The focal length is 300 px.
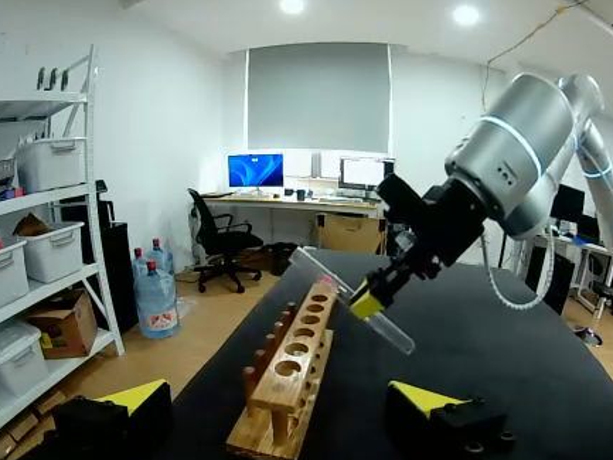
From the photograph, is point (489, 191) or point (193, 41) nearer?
point (489, 191)

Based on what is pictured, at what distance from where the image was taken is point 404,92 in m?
2.546

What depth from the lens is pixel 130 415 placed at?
0.206 feet

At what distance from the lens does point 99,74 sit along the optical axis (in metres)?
1.543

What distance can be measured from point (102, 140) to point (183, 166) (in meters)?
0.961

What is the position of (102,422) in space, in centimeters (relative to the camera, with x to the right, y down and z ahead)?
(-5.1, 4.7, 5.0)

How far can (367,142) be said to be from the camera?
2752 millimetres

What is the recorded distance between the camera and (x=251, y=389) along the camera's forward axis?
0.249 metres

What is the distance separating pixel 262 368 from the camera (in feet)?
0.890

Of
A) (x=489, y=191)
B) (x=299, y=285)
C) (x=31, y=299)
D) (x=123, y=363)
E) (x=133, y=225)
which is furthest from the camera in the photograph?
(x=133, y=225)

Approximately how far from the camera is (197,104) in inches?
105.37

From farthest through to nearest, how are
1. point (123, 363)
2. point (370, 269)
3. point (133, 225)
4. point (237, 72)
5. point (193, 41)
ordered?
point (237, 72) > point (193, 41) > point (133, 225) > point (123, 363) > point (370, 269)

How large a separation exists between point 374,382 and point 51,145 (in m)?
1.440

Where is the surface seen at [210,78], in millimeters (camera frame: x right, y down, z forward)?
(-965, -1658, 2784)

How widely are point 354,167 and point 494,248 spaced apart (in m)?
1.647

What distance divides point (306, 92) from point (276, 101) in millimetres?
327

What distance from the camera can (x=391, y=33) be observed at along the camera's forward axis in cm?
219.8

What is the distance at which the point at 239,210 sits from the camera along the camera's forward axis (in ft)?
10.192

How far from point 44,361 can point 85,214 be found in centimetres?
92.1

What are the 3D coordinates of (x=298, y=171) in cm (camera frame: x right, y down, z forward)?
(-8.0, -59.8, 303.2)

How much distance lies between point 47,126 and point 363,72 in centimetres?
262.5

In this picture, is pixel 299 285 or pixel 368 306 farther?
pixel 299 285

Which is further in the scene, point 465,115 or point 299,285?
point 465,115
